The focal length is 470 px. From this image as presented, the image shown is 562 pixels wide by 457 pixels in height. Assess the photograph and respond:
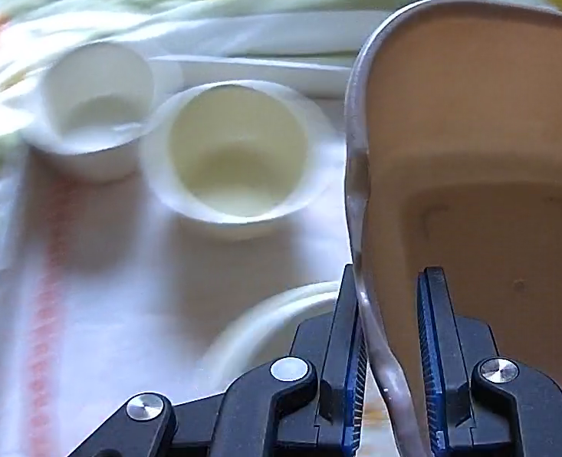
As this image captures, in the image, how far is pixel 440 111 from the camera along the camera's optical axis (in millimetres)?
139

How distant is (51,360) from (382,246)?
0.239 m

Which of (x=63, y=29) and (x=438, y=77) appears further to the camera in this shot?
(x=63, y=29)

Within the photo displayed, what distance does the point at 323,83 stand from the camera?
0.381 m

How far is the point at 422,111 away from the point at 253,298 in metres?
0.202

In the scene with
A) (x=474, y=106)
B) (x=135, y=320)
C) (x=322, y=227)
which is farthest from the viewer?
(x=322, y=227)

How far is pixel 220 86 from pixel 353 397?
0.275m

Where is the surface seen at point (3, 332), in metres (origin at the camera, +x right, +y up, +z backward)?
(-0.190, -0.074, -0.274)

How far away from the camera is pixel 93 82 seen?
13.35 inches

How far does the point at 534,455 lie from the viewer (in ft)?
0.183

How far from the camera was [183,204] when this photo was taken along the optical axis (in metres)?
0.292

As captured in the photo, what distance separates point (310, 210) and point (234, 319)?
0.331ft

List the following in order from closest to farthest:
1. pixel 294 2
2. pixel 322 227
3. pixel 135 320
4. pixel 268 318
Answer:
pixel 268 318 → pixel 135 320 → pixel 322 227 → pixel 294 2

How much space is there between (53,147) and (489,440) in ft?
0.988

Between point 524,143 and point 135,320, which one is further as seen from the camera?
point 135,320

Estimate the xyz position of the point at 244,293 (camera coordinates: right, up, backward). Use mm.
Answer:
(-25, -43, -312)

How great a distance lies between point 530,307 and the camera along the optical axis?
0.147 meters

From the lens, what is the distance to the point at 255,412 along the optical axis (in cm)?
7.4

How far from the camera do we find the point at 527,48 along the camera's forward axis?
0.123 metres

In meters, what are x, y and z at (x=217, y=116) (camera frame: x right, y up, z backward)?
(-0.046, 0.076, -0.325)

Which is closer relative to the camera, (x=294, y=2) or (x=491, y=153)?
(x=491, y=153)

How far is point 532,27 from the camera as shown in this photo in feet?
0.381

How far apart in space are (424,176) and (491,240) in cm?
3.3
